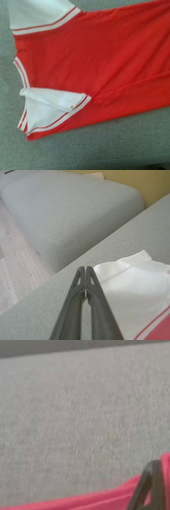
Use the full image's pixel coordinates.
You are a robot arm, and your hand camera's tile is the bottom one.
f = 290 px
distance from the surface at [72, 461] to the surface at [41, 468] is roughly 1.7 cm
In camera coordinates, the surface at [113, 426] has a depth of 17.6 cm.
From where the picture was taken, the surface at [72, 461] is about 16.7 cm away.
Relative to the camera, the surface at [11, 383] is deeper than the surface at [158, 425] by 6.9 cm.
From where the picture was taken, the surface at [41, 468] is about 16.9 cm away.
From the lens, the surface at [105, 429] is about 17.7 cm away.
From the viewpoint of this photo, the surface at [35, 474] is 16.8 cm away.
